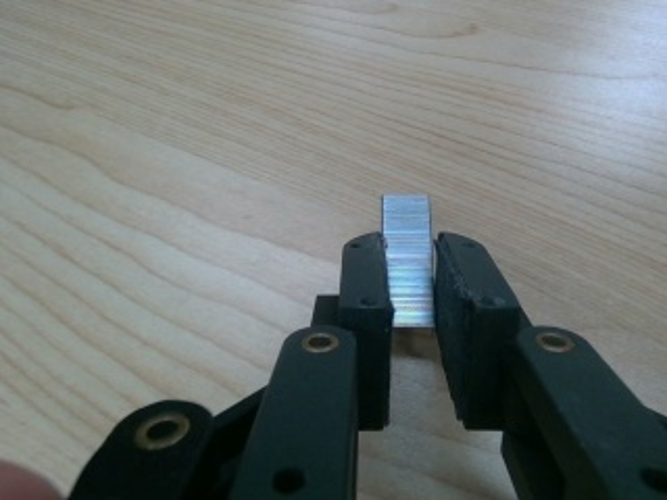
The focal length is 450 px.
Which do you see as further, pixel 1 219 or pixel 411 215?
pixel 1 219

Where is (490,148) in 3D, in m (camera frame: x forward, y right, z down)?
(0.139, 0.050, -0.032)

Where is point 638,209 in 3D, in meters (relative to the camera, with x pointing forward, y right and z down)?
(0.122, 0.087, -0.012)

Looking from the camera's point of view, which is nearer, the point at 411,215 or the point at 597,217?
the point at 411,215

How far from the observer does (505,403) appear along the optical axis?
7.2 centimetres

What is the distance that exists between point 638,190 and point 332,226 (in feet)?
0.296

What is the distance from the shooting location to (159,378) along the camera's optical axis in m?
0.119

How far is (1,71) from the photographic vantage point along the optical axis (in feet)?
0.621

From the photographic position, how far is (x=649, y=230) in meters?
0.118

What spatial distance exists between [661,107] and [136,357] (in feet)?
0.574

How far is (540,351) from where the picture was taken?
64 mm

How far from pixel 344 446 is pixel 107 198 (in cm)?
12.9

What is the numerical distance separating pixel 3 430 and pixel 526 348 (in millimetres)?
126

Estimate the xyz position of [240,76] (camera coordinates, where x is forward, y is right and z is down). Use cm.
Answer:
(17.0, -3.4, -6.4)

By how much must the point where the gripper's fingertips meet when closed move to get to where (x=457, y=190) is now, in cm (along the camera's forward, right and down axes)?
(2.2, 1.8, -2.4)

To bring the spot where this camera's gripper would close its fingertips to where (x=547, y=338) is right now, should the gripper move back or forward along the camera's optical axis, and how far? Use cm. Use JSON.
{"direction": "back", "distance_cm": 4.3}

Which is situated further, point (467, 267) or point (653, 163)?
point (653, 163)

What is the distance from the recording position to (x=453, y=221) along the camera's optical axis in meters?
0.129

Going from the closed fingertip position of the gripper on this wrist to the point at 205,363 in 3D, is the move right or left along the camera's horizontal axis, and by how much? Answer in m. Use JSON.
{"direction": "left", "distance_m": 0.052}

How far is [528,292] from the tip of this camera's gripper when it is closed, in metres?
0.033

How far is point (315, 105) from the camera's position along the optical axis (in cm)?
15.8

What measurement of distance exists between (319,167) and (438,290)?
69 mm

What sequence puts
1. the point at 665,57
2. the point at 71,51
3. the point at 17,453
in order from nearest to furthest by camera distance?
the point at 17,453
the point at 665,57
the point at 71,51

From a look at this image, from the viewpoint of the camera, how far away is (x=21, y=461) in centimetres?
11.5

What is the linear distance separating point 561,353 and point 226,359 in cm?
8.3

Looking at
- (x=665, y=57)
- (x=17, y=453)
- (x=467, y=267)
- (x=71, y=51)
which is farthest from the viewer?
(x=71, y=51)

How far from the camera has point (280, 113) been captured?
158 mm
